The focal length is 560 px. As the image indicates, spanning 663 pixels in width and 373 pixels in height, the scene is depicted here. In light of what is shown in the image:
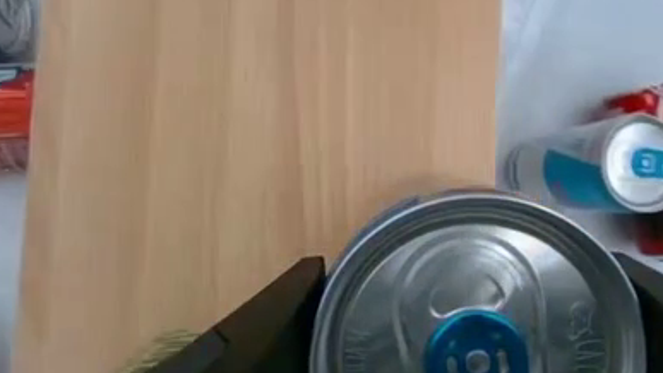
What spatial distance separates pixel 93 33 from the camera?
246mm

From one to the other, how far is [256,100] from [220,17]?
38 millimetres

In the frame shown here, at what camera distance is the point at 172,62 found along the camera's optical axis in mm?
247

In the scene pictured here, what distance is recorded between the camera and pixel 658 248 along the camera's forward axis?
1.171ft

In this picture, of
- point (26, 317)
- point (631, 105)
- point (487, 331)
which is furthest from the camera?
point (631, 105)

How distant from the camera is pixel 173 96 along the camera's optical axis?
24.6 centimetres

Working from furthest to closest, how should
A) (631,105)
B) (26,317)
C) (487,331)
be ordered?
(631,105)
(26,317)
(487,331)

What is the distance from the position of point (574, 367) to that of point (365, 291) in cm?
3.4

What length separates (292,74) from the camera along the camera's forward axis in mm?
249

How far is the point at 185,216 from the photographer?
24.4 cm

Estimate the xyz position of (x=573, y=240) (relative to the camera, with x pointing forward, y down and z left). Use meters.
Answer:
(0.081, 0.008, -0.037)

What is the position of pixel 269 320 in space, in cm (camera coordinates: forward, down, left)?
(7.8, 1.8, 0.8)

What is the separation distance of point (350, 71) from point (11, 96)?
0.192 m

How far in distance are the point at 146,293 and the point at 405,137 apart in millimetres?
128

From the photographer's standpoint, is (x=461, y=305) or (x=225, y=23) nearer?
(x=461, y=305)

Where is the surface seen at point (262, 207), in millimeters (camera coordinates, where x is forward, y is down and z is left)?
(245, 9, 28)

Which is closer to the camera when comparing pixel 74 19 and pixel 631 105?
pixel 74 19

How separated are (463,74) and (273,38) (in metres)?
0.087

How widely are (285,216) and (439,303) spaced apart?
166 mm

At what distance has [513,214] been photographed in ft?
0.269

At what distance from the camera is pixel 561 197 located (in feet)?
1.068

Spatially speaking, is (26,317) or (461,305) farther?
(26,317)

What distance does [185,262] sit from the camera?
0.243 m
